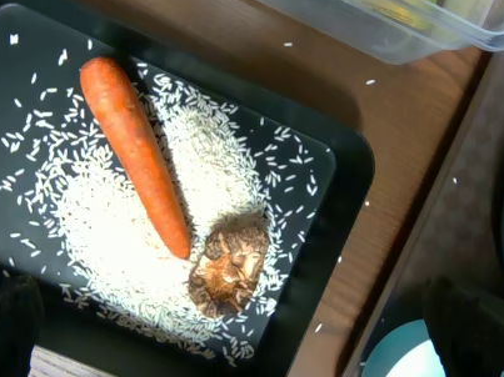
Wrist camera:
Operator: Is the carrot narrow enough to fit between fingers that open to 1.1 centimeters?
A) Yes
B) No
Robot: B)
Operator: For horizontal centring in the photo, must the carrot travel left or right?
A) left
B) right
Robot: B)
